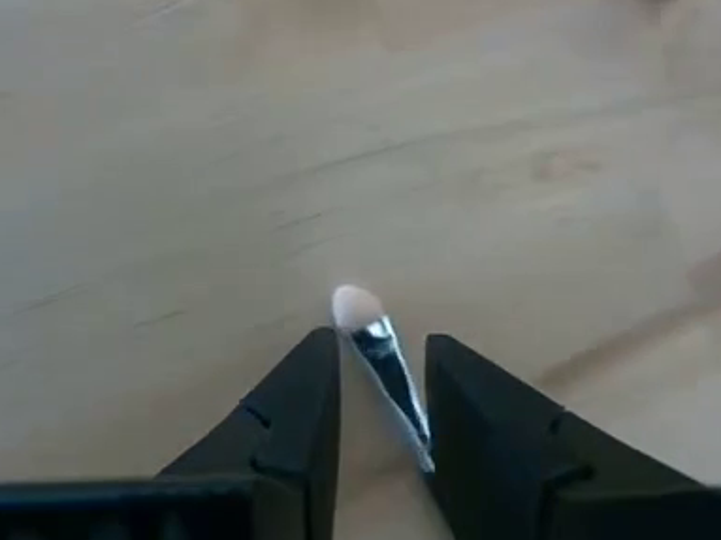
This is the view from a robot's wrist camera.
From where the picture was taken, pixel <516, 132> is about 12.9 cm away.
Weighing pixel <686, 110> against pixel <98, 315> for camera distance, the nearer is pixel <98, 315>.
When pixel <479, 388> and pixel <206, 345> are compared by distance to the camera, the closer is pixel <479, 388>.
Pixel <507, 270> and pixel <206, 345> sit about 6.3 cm from each other.
